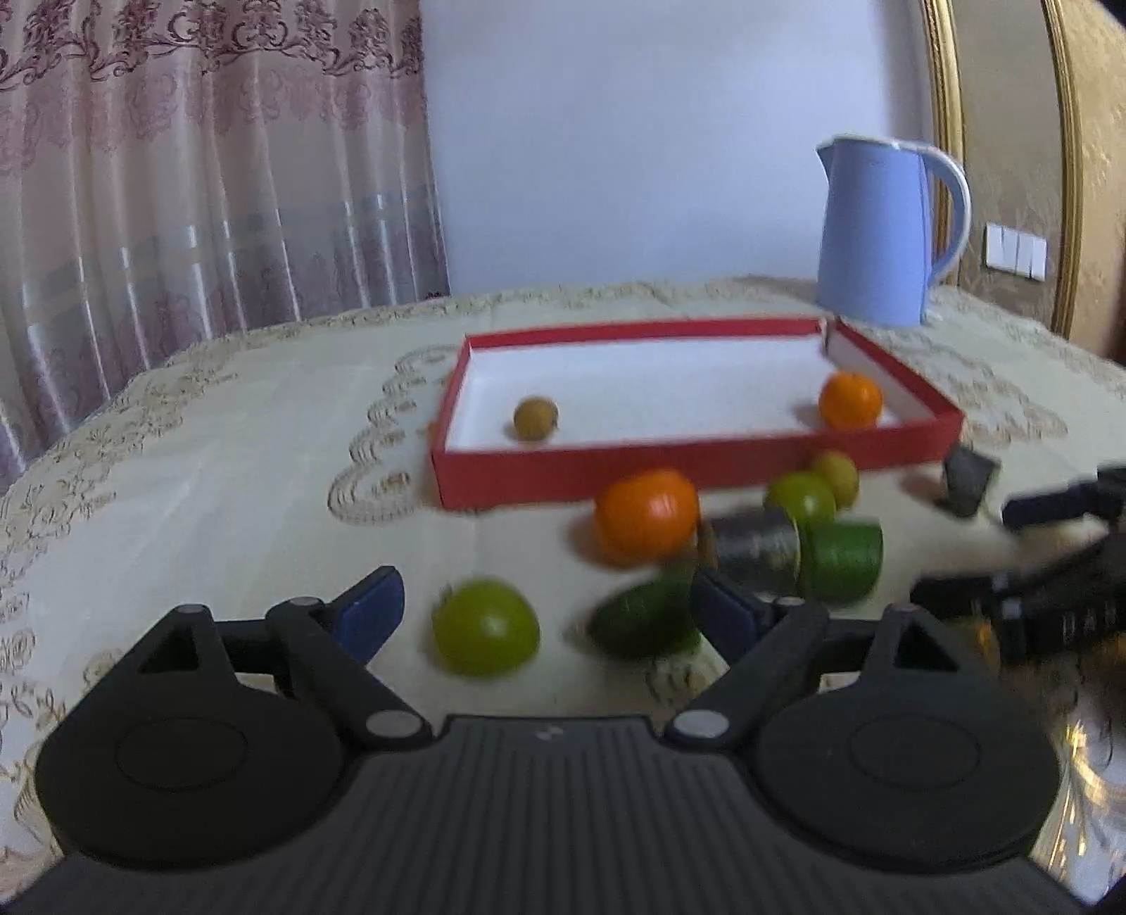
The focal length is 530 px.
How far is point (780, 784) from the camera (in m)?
0.04
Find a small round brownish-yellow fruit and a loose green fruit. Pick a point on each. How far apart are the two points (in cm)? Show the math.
Small round brownish-yellow fruit: at (535, 417), depth ≈ 30.4 cm
Loose green fruit: at (486, 628), depth ≈ 15.7 cm
Gap across the image ≈ 7.5 cm
Depth gap = 30.4 - 15.7 = 14.7 cm
Straight-line distance = √(gap across the image² + depth gap²) = √(7.5² + 14.7²) = 16.5 cm
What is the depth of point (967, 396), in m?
0.35
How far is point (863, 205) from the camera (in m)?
0.49
